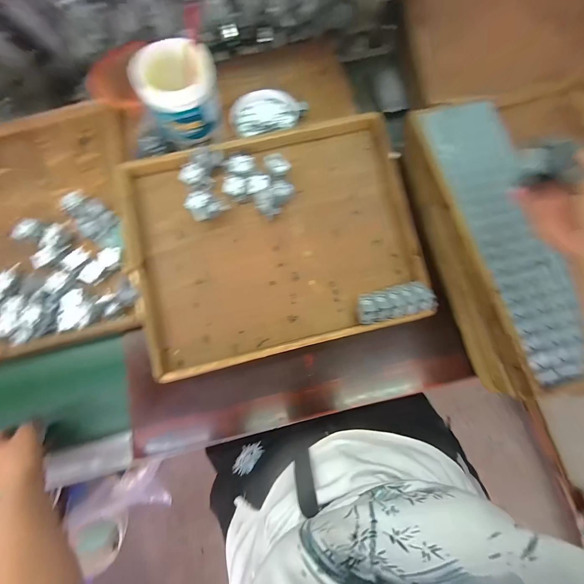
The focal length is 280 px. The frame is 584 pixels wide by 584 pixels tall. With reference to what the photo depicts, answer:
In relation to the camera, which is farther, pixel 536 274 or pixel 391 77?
pixel 391 77

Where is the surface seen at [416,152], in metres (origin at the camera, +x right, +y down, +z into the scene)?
(0.217, -0.244, 0.479)

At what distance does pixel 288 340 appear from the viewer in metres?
0.50

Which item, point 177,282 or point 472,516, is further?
point 177,282

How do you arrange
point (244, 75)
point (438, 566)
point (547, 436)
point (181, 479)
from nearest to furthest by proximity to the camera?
point (438, 566)
point (244, 75)
point (547, 436)
point (181, 479)

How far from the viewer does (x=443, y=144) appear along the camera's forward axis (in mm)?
488

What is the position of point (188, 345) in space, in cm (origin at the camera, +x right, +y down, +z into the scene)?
(-18.3, 9.4, 48.6)

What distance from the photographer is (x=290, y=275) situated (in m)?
0.51

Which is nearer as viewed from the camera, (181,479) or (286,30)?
(286,30)

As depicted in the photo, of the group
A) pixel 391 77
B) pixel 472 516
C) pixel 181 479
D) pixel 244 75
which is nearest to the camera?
pixel 472 516

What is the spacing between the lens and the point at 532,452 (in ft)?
3.42

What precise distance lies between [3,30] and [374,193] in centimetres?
115.2

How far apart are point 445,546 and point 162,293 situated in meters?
0.48

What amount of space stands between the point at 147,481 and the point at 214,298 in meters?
0.67

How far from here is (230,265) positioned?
0.49 m

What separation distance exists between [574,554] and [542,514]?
124.9 centimetres

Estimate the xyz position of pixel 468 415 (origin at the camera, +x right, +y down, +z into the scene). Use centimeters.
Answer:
(74.5, 52.0, 116.2)

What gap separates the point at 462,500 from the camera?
23.5 cm

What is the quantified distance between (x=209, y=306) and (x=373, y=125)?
1.490ft

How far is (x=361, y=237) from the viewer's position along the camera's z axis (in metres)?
0.52

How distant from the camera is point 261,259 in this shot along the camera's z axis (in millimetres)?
508

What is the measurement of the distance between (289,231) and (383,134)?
0.25m

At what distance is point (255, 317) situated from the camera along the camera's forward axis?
0.50 metres
